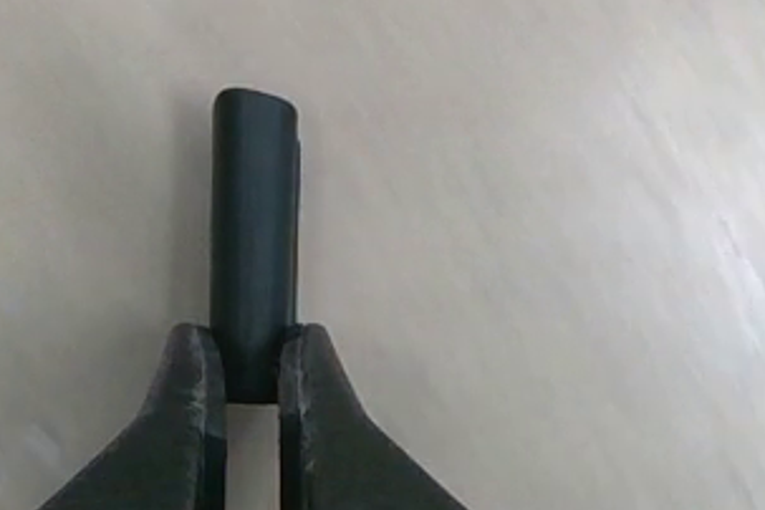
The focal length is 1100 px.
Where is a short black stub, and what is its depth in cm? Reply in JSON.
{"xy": [256, 218], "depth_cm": 14.6}
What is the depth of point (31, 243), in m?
0.156
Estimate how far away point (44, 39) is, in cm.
15.6
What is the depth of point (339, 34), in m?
0.159
